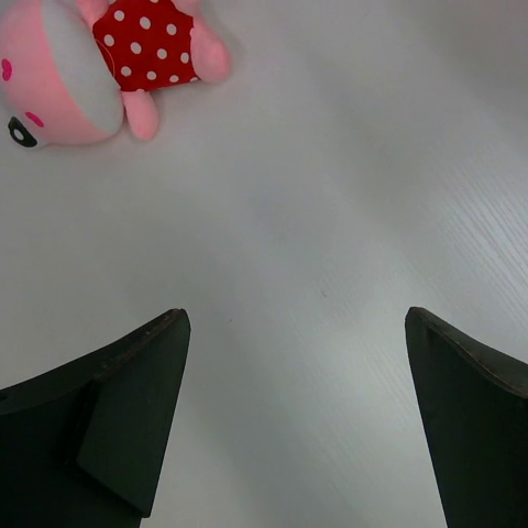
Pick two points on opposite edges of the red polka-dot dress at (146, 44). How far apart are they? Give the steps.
Real size ≈ 6.8 cm
Endpoints: (100, 47), (189, 42)
Size in pixels = √((189 - 100)² + (47 - 42)²) = 89 px
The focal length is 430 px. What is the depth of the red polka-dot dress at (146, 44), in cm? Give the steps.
Distance from the camera = focal length × real size / size in pixels = 430 × 6.8 / 89 = 32.9 cm
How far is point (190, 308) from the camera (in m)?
0.385
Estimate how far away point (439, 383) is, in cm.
11.2
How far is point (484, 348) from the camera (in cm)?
10.1
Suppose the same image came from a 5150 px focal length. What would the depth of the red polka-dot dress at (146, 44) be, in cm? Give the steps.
Distance from the camera = focal length × real size / size in pixels = 5150 × 6.8 / 89 = 393.5 cm
